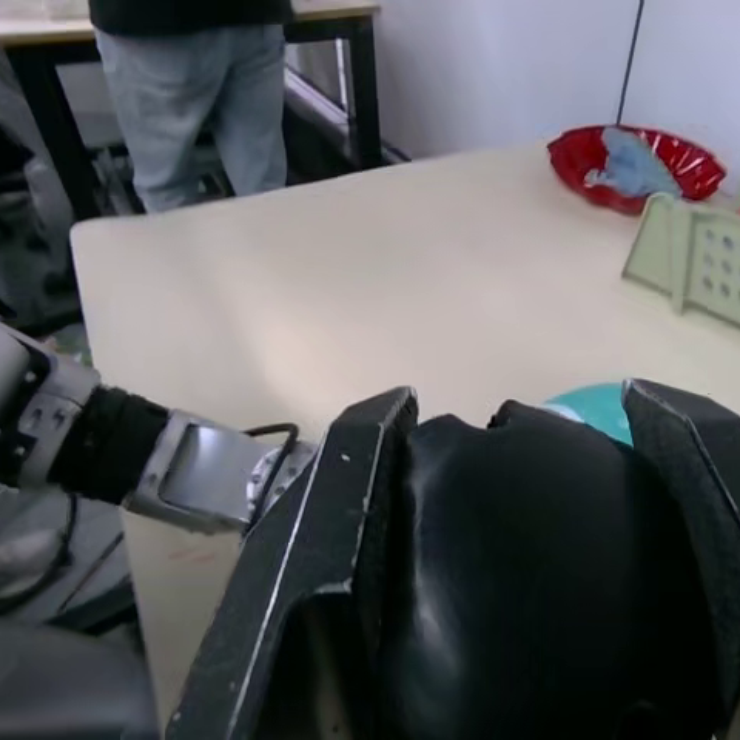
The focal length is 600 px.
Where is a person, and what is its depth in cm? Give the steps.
Position in the image: (199, 79)
Opposite edges: (114, 107), (282, 107)
Size in the image = 282 - 114 = 168 px
Physical size ≈ 33.1 cm
Distance = focal length * physical size / size in the image = 600 * 33.1 / 168 = 118.2 cm
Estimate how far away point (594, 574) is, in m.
0.068
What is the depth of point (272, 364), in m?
0.548
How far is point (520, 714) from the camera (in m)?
0.061
